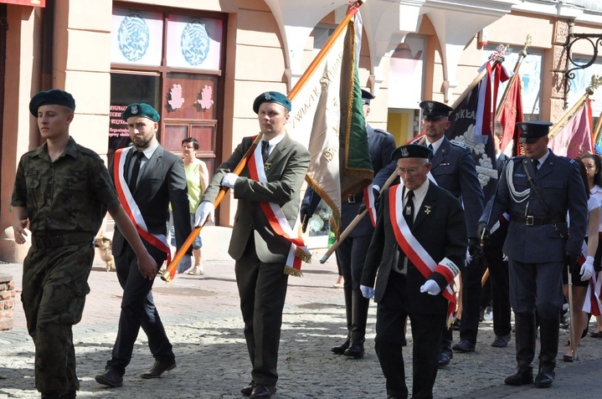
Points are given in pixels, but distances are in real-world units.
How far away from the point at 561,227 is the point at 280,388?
2.76 meters

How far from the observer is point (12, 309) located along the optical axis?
14.1m

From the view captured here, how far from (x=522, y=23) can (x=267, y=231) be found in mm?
20767

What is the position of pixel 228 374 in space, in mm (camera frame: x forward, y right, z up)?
(11695, -539, -1294)

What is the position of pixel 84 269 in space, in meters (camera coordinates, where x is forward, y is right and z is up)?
(9.14, -1.25, -0.41)

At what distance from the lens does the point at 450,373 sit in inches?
492

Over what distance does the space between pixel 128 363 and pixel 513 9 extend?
20.6 metres

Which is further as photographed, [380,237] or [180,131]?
[180,131]

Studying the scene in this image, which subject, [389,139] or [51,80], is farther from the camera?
[51,80]

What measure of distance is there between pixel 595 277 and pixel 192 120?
8.92m

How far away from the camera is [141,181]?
11.1 metres

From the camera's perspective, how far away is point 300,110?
12468 millimetres

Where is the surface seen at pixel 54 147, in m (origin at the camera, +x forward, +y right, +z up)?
(9.23, -1.44, 0.30)

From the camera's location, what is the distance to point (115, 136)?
21.4 meters

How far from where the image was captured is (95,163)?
925 cm

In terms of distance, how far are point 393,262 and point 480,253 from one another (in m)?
2.83

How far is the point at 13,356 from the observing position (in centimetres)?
1196

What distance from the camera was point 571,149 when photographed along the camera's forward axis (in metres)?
20.5

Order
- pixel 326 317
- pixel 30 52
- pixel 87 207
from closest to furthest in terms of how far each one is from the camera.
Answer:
pixel 87 207 → pixel 326 317 → pixel 30 52

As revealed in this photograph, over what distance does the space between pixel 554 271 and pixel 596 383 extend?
0.95 metres

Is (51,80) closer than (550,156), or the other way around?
(550,156)

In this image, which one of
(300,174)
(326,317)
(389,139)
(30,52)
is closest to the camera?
(300,174)

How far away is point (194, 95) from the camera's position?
22.8 metres
